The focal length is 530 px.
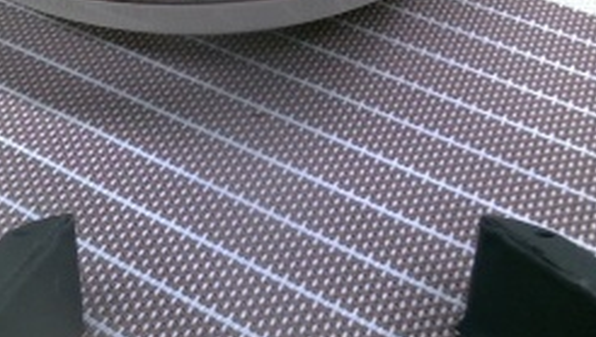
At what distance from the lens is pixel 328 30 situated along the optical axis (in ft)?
0.49

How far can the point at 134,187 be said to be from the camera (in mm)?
115

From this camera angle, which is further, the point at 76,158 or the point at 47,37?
the point at 47,37

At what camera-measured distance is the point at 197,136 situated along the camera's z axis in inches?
4.90

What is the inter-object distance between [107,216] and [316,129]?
0.05m

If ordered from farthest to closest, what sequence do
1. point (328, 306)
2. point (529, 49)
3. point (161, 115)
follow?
point (529, 49), point (161, 115), point (328, 306)

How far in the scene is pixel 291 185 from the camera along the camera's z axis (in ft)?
0.39

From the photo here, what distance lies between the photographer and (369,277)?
0.11 meters

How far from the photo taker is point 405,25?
0.501 ft

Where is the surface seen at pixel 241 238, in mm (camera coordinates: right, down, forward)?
(-12, 15, 111)

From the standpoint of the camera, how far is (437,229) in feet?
0.39

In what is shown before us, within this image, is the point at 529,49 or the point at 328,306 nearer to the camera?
the point at 328,306

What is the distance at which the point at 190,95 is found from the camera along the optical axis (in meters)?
0.13

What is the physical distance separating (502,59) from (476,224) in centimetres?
5.2

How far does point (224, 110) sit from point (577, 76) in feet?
0.30

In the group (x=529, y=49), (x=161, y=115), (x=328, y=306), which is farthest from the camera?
(x=529, y=49)

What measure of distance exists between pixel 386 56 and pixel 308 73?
0.02 m

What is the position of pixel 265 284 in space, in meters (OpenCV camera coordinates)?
(-0.007, 0.024, 0.106)

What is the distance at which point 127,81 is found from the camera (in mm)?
132

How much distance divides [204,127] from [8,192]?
1.87 inches

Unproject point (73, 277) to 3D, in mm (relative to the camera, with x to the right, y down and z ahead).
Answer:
(-37, 18, 81)
